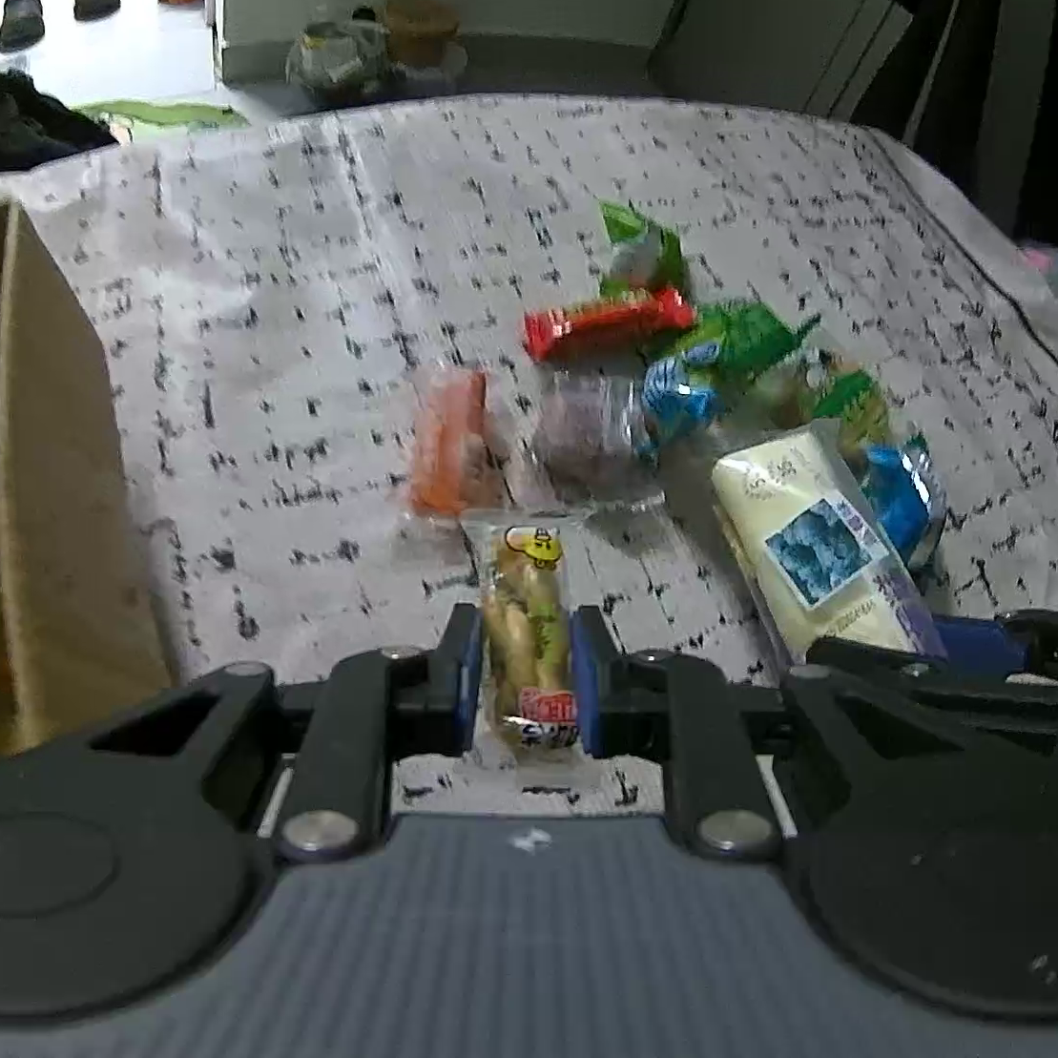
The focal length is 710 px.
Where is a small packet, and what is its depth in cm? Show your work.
Position in the image: (619, 319)
Endpoints: (523, 341), (689, 304)
Size in pixels = sqrt((689 - 523)^2 + (341 - 304)^2) = 170 px
Real size: about 7.4 cm
Distance from the camera = focal length * real size / size in pixels = 710 * 7.4 / 170 = 30.9 cm
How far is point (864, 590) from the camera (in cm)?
20.3
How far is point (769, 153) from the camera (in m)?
0.421
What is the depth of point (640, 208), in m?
0.368
